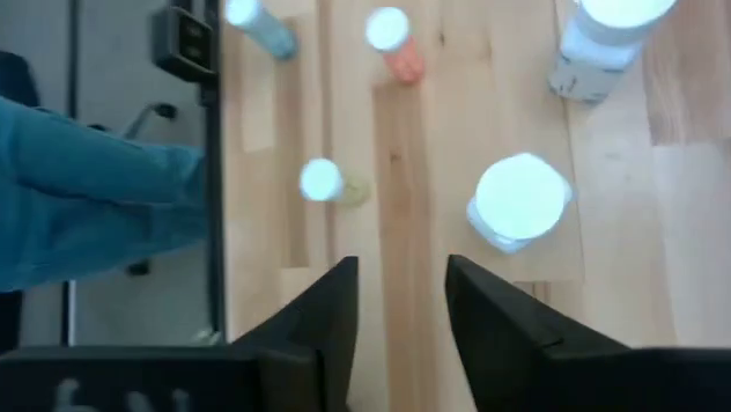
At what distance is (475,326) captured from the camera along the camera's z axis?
82 mm

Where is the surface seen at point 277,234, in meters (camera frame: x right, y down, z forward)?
(-0.074, 0.024, 0.311)

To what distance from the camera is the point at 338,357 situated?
0.240ft

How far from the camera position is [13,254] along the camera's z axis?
638 millimetres

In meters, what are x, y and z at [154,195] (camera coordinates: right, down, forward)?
(-0.494, -0.026, 0.871)

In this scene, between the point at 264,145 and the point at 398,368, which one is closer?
the point at 398,368

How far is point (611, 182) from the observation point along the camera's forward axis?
232 mm

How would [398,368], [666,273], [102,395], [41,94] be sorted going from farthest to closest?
1. [41,94]
2. [398,368]
3. [666,273]
4. [102,395]

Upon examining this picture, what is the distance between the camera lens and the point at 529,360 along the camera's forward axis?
6.1cm

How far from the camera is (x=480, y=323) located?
0.08 m

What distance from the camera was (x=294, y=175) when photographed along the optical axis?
1.014 feet

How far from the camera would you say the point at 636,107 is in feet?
0.75

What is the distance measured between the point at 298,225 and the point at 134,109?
5.154 feet

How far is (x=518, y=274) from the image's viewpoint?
9.69 inches

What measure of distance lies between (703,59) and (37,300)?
7.407ft

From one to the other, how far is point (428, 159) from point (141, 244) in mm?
852

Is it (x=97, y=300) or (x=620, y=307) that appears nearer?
(x=620, y=307)

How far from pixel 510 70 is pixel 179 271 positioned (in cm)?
141.8

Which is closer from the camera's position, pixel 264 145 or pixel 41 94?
pixel 264 145

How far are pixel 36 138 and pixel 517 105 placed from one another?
0.77 m

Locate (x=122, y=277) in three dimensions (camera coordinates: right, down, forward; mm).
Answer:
(-974, 284, 1484)

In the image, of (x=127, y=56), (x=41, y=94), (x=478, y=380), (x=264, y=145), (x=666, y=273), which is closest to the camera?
(x=478, y=380)

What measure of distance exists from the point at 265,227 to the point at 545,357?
28.2 centimetres
